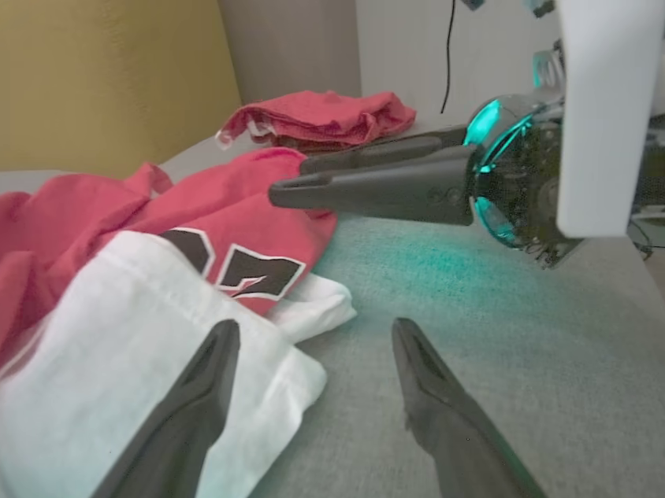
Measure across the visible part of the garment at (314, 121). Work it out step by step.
True span ≈ 18.8 cm
Opposite edges: (227, 121), (413, 121)
Apparent span = 413 − 227 = 186 px
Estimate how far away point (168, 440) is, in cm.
7.0
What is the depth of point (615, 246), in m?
0.233
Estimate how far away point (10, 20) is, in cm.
53.0
